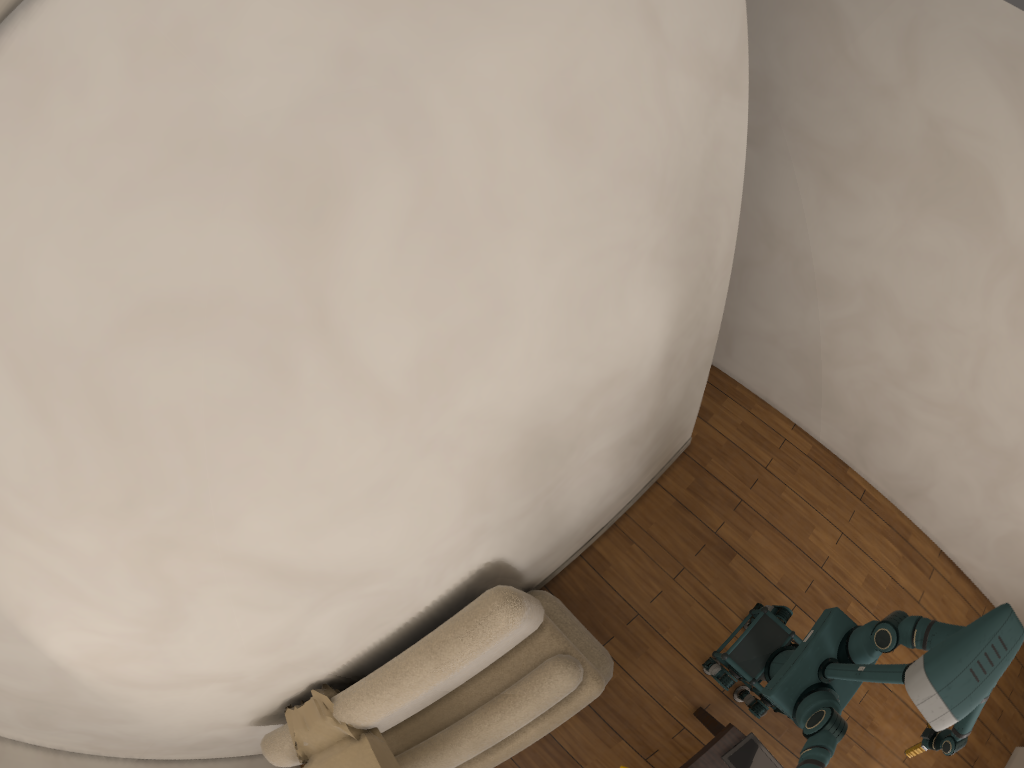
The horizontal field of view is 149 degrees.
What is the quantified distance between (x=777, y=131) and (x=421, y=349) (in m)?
1.70

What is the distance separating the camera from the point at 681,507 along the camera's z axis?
82.33 inches

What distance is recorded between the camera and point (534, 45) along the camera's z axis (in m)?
0.39

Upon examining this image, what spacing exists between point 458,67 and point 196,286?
39.4 centimetres

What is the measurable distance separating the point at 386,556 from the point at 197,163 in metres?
0.88

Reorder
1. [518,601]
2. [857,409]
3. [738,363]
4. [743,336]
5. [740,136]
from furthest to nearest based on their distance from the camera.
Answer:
[738,363], [743,336], [857,409], [518,601], [740,136]

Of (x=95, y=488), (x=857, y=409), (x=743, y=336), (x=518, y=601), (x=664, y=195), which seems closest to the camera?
(x=95, y=488)

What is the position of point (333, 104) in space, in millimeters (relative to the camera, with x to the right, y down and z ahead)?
(-189, -295, 314)

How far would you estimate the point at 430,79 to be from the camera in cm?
35.7

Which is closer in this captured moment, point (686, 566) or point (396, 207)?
point (396, 207)

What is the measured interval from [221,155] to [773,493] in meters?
2.67

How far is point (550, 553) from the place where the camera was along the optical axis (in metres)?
1.71

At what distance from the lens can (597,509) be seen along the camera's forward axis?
69.28 inches

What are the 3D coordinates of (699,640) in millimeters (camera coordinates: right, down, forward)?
(997, 1364, 1624)

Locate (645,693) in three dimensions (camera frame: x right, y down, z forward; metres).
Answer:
(0.697, 1.616, 1.532)

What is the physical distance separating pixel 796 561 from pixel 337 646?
2306mm

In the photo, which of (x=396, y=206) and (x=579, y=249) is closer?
(x=396, y=206)

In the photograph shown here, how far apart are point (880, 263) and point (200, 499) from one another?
7.379ft

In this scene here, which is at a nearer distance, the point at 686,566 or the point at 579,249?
the point at 579,249

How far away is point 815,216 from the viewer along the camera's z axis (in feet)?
4.15

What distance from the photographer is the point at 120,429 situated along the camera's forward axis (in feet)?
1.06

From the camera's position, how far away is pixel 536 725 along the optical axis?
120.7cm

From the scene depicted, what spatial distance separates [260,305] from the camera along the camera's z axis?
39.3 cm
